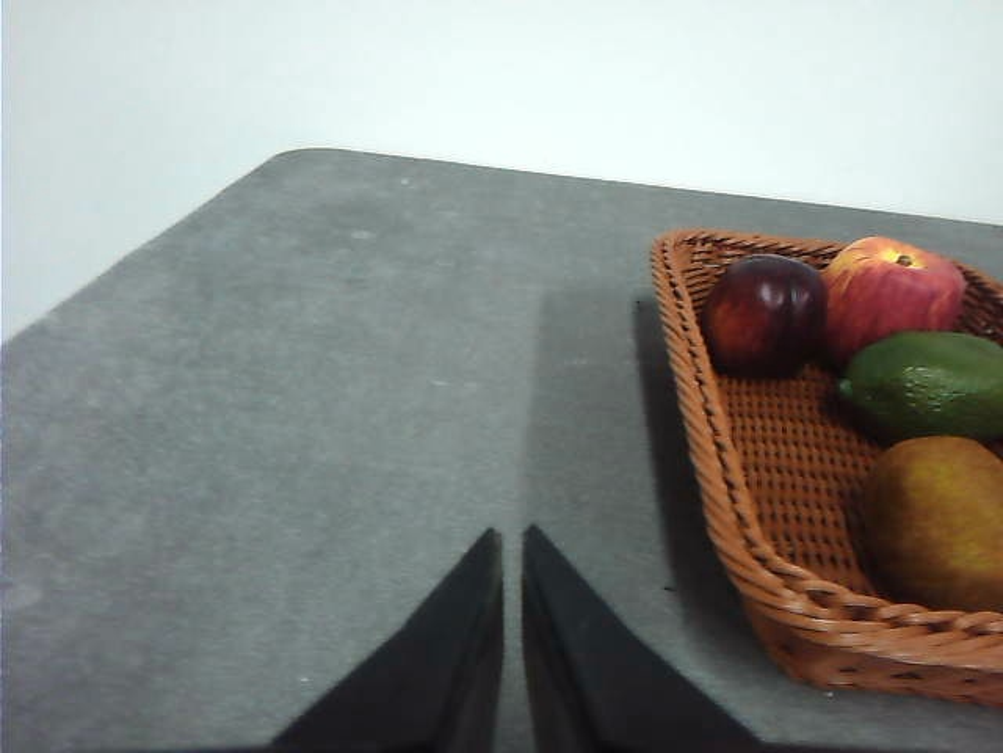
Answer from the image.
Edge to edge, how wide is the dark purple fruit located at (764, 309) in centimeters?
About 6.1 centimetres

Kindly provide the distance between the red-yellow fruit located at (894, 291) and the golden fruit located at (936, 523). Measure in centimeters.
About 14.9 centimetres

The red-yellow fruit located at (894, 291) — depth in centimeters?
About 35.7 centimetres

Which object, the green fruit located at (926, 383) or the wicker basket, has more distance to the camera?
The green fruit

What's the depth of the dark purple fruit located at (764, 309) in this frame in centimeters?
About 35.8 centimetres

